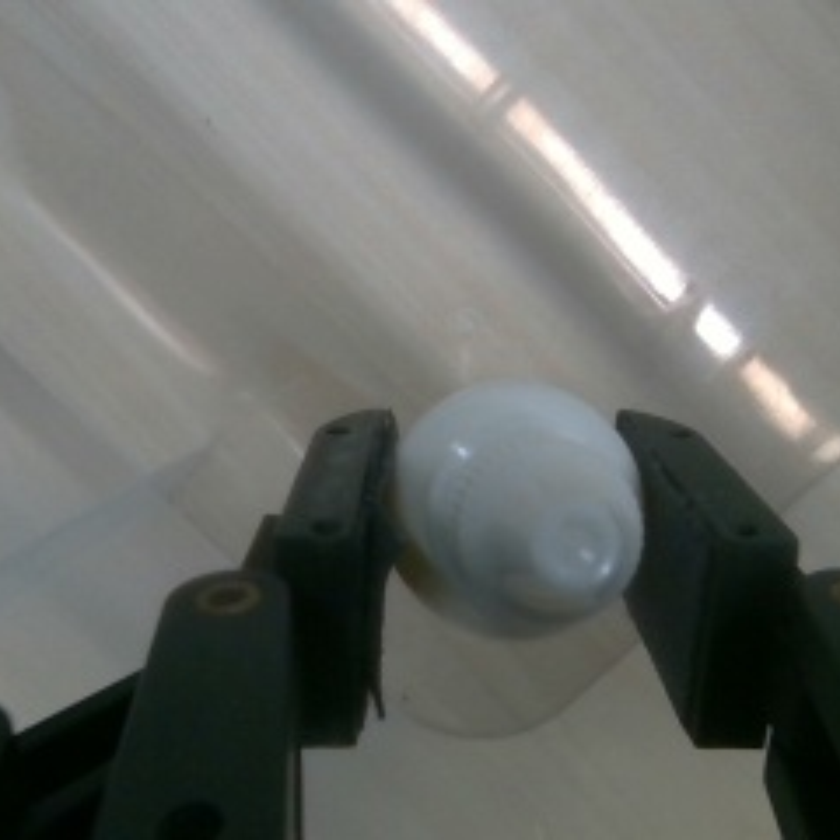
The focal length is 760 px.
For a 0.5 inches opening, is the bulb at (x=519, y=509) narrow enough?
No.
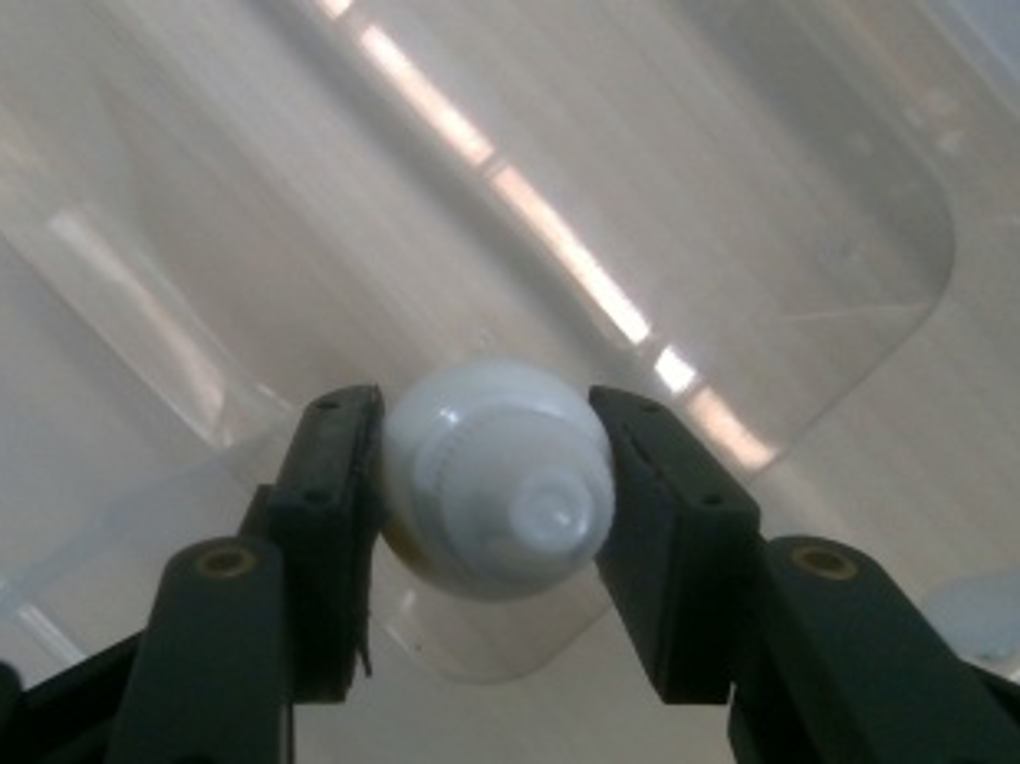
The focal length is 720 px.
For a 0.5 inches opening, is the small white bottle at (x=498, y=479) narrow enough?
No.
